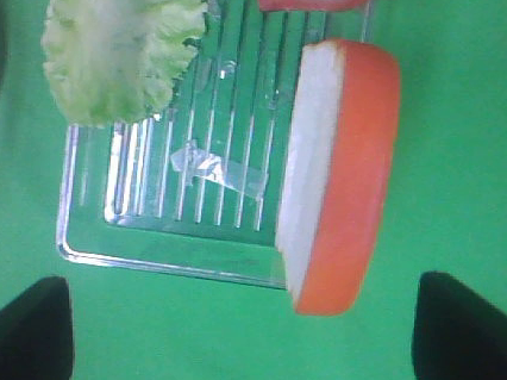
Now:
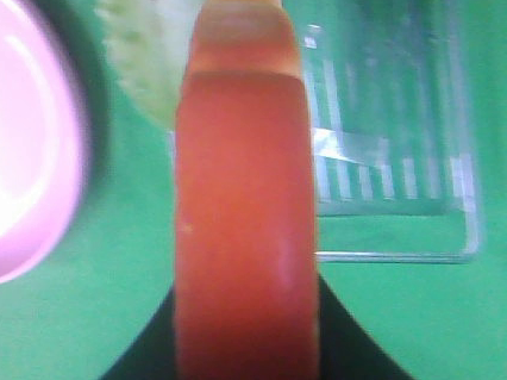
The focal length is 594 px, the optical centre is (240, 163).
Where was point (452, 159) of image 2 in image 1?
hidden
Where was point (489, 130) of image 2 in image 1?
hidden
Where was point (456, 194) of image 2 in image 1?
hidden
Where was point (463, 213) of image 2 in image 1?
hidden
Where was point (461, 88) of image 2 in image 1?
hidden
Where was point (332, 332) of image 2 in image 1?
on the gripper
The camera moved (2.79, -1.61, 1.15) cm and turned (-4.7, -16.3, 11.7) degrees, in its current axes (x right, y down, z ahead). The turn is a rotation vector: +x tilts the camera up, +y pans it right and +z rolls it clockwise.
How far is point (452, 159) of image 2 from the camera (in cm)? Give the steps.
Same point in image 1: hidden, so can't triangulate
Depth by eye ≈ 28.8 cm
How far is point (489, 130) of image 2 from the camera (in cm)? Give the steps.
Same point in image 1: hidden, so can't triangulate
Depth by eye ≈ 28.0 cm
